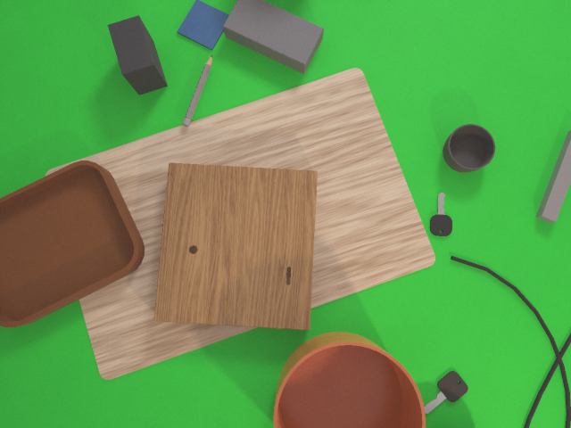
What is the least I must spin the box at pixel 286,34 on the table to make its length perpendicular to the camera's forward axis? roughly 27°
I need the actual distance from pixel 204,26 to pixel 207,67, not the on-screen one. roughly 5 centimetres
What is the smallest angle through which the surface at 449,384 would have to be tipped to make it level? roughly 0°
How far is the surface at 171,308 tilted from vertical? roughly 90°
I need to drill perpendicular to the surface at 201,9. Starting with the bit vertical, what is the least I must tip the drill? roughly 0°
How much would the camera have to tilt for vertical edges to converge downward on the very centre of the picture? roughly 8°
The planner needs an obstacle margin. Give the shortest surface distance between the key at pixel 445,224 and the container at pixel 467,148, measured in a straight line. roughly 3 centimetres
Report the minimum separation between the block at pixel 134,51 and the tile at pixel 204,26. roughly 3 centimetres
